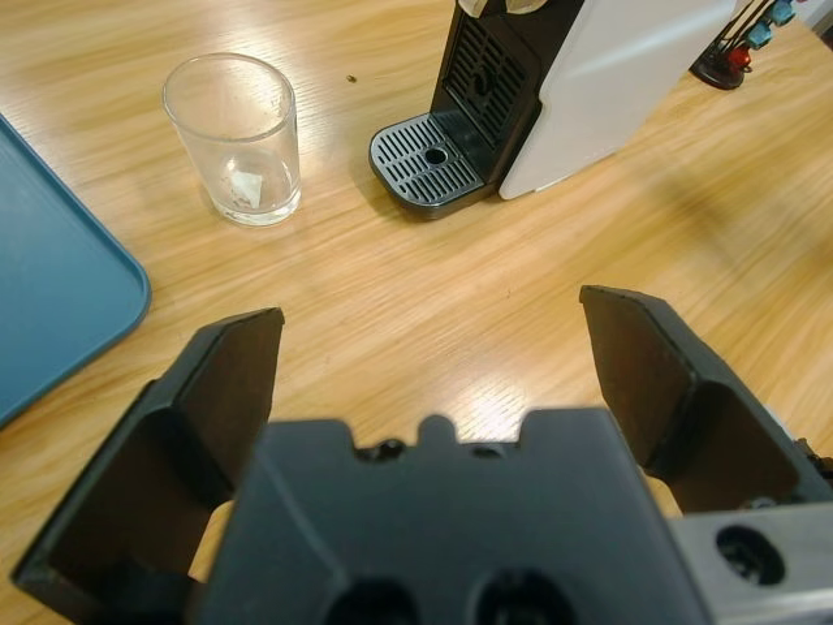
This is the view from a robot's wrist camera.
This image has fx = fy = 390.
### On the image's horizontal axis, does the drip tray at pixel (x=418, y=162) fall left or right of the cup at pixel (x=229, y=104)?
Right

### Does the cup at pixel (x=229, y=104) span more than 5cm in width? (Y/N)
Y

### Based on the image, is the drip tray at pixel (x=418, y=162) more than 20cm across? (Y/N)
N

